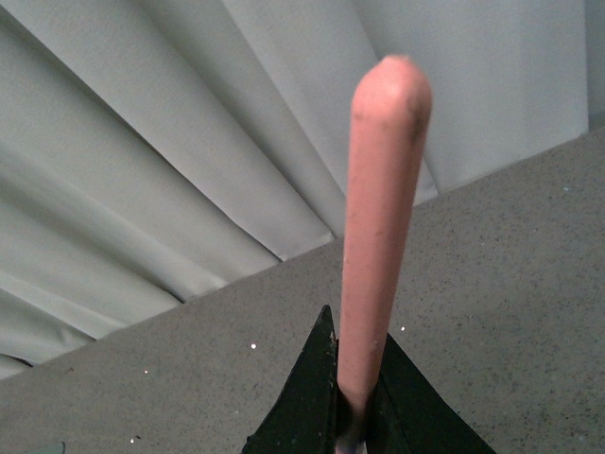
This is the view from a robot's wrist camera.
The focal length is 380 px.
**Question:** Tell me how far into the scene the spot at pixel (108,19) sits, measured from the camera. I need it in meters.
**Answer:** The depth is 0.265 meters.

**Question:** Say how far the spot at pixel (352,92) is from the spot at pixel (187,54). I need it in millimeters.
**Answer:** 145 millimeters

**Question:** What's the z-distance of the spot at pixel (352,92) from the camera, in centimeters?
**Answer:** 32.5 centimeters, roughly.

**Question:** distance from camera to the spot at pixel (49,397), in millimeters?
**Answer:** Depth: 615 millimeters.

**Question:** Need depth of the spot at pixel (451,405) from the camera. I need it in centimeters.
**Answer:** Somewhere near 32.3 centimeters.

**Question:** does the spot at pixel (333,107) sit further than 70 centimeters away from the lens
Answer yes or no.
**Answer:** No.

